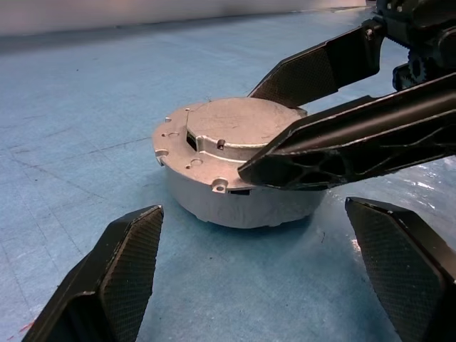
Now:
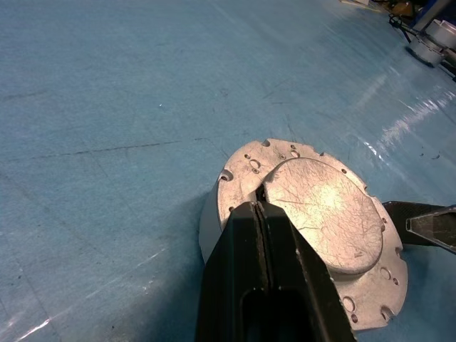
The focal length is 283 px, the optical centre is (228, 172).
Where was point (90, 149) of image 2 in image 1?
[99, 148]
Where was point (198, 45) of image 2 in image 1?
[186, 79]
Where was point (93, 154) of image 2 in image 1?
[101, 151]
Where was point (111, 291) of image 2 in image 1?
[108, 216]
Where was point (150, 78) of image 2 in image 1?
[145, 104]
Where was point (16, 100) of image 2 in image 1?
[53, 135]
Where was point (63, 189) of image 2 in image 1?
[80, 171]
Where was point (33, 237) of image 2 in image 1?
[59, 195]
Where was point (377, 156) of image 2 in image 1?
hidden
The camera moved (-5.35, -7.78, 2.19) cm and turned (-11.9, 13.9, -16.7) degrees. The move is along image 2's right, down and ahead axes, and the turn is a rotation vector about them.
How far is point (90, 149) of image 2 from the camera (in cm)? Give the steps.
Same point in image 1: (99, 148)
Lens distortion: small
Without the rotation = (99, 148) rotated by (11.9, -13.9, 16.7) degrees = (19, 22)
Disparity in y = 22 − 149 = -127 px
Pixels from centre = 22 − 172 = -150 px
Depth = (focal length × move down − pixels from centre × move ahead) ÷ disparity = (283 × (-7.78) − (-150) × 2.19) ÷ (-127) = (-2201.74 − (-328.5)) ÷ (-127) = -1873.24 ÷ (-127) = 14.7 cm
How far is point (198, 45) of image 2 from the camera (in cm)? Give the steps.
Same point in image 1: (186, 79)
Lens distortion: small
Without the rotation = (186, 79) rotated by (11.9, -13.9, 16.7) degrees = (148, -21)
Disparity in y = -21 − 45 = -66 px
Pixels from centre = -21 − 172 = -193 px
Depth = (focal length × move down − pixels from centre × move ahead) ÷ disparity = (283 × (-7.78) − (-193) × 2.19) ÷ (-66) = (-2201.74 − (-422.67)) ÷ (-66) = -1779.07 ÷ (-66) = 27.0 cm
